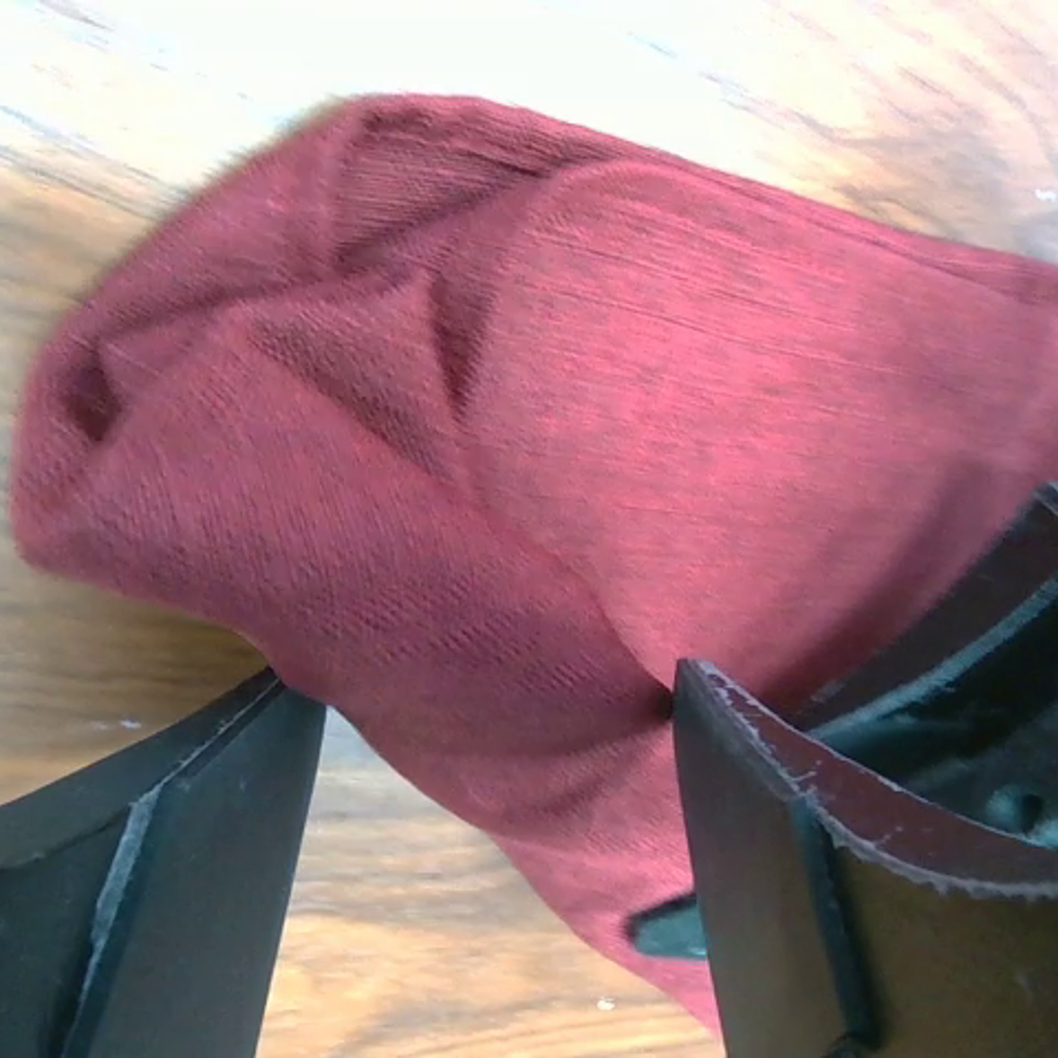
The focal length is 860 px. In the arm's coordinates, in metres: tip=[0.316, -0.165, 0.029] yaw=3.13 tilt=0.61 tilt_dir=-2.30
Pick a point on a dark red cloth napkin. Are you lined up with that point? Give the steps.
Dark red cloth napkin: at (501, 408)
Going straight down, the gripper lands at: (496, 678)
Error right in the picture ≈ 0.005 m
Error up in the picture ≈ 0.045 m
Picture right, in the arm's axes = (cos(yaw), sin(yaw)) = (cos(3.13), sin(3.13)) = (-1.000, 0.012)
Picture up, in the arm's axes = (-sin(yaw), cos(yaw)) = (-0.012, -1.000)
Move = error right * picture right + error up * picture up = 0.005 * (-1.000, 0.012) + 0.045 * (-0.012, -1.000) = (-0.006, -0.045) m
New position = tip + move = (0.316, -0.165) + (-0.006, -0.045) = (0.310, -0.210) m
Distance to move = sqrt((-0.006)^2 + (-0.045)^2) = 0.045 m
Lined up (within 0.02 m)? 0.045 >= 0.02, so no
